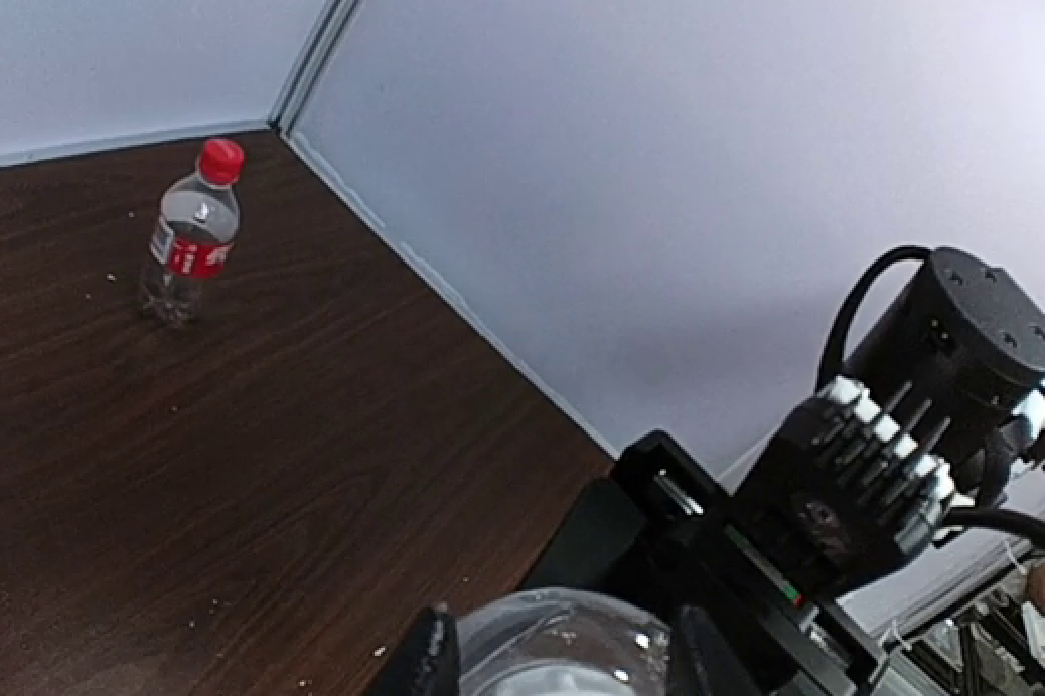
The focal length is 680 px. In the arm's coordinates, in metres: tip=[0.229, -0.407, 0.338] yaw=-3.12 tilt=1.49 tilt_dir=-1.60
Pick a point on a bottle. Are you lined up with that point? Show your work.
Bottle: at (196, 230)
Where the gripper would land if lowered vertically: below the picture
Offset right in the picture ~ -0.169 m
Offset up in the picture ~ 0.335 m
Picture right, in the arm's axes = (cos(yaw), sin(yaw)) = (cos(-3.12), sin(-3.12)) = (-1.000, -0.022)
Picture up, in the arm's axes = (-sin(yaw), cos(yaw)) = (0.022, -1.000)
Move = offset right * picture right + offset up * picture up = -0.169 * (-1.000, -0.022) + 0.335 * (0.022, -1.000) = (0.176, -0.331) m
Goal = tip + move = (0.229, -0.407) + (0.176, -0.331) = (0.405, -0.738) m
Length of the move = sqrt(0.176**2 + (-0.331)**2) = 0.375 m
Lined up (within 0.02 m)? 0.375 >= 0.02, so no
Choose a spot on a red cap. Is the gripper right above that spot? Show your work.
Red cap: at (222, 157)
Where the gripper would land if lowered vertically: below the picture
Offset right in the picture ~ -0.173 m
Offset up in the picture ~ 0.346 m
Picture right, in the arm's axes = (cos(yaw), sin(yaw)) = (cos(-3.12), sin(-3.12)) = (-1.000, -0.022)
Picture up, in the arm's axes = (-sin(yaw), cos(yaw)) = (0.022, -1.000)
Move = offset right * picture right + offset up * picture up = -0.173 * (-1.000, -0.022) + 0.346 * (0.022, -1.000) = (0.181, -0.342) m
Goal = tip + move = (0.229, -0.407) + (0.181, -0.342) = (0.410, -0.749) m
Length of the move = sqrt(0.181**2 + (-0.342)**2) = 0.387 m
Lined up (within 0.02 m)? 0.387 >= 0.02, so no
